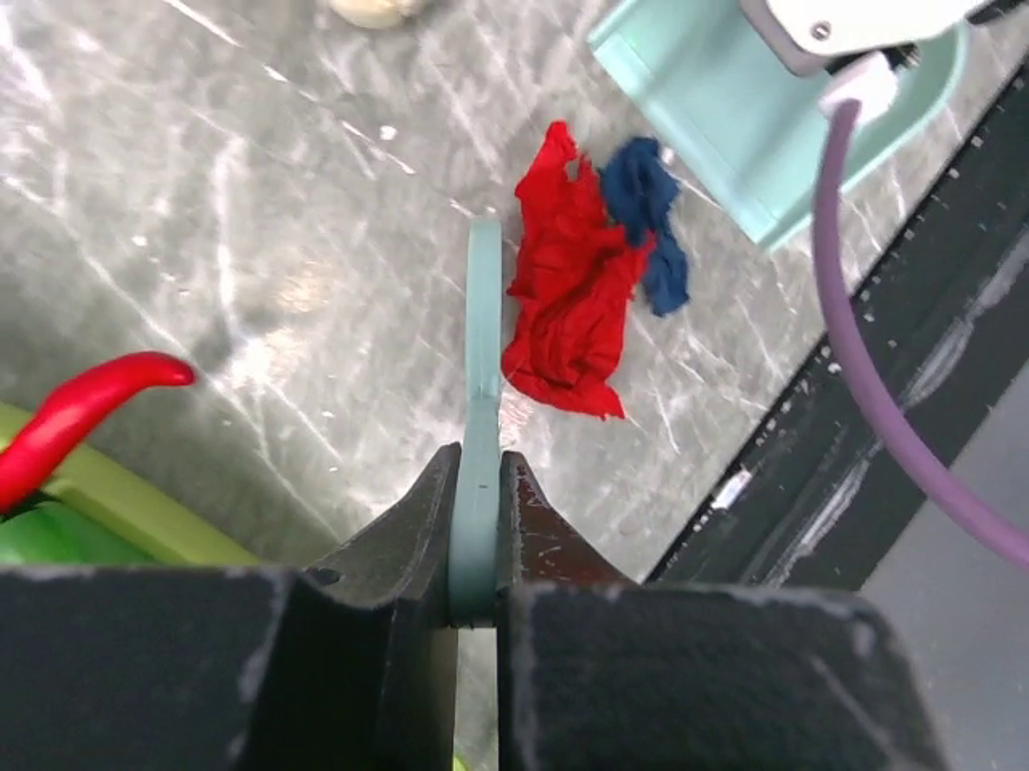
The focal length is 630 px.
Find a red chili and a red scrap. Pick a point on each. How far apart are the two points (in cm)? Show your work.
Red chili: at (81, 418), depth ≈ 21.0 cm
Red scrap: at (571, 296), depth ≈ 31.3 cm
Offset across the image ≈ 18.3 cm
Depth offset = 31.3 - 21.0 = 10.3 cm
Distance = √(offset across the image² + depth offset²) = √(18.3² + 10.3²) = 21.0 cm
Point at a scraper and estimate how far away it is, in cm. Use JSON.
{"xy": [479, 370], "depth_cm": 14.3}
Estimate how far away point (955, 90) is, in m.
0.34
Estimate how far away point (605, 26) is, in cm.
30.2
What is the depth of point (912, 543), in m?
0.39
